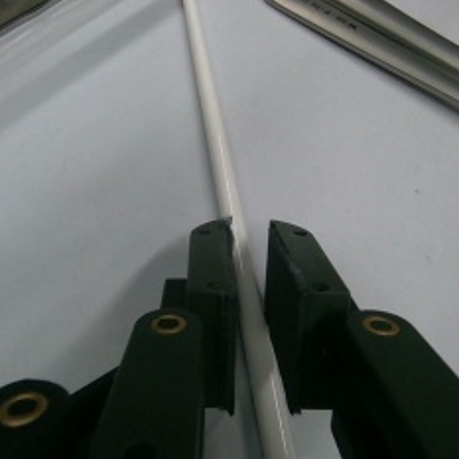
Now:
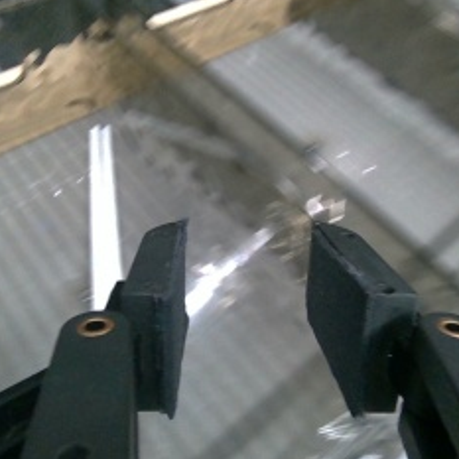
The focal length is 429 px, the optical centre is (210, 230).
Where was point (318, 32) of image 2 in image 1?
out of view
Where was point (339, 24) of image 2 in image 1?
out of view
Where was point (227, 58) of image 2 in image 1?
out of view
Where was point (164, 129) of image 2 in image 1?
out of view
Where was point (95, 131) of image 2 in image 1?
out of view
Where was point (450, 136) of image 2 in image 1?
out of view
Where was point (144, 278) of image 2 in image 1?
on the gripper
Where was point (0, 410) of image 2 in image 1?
on the gripper
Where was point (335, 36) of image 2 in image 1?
out of view
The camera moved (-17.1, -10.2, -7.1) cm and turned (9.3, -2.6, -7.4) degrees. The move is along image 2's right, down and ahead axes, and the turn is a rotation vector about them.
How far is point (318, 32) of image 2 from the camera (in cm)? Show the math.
In image 1: out of view, so can't triangulate
Depth by eye ~ 34.7 cm
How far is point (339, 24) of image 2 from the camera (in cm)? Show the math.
In image 1: out of view, so can't triangulate
Depth by eye ~ 32.1 cm
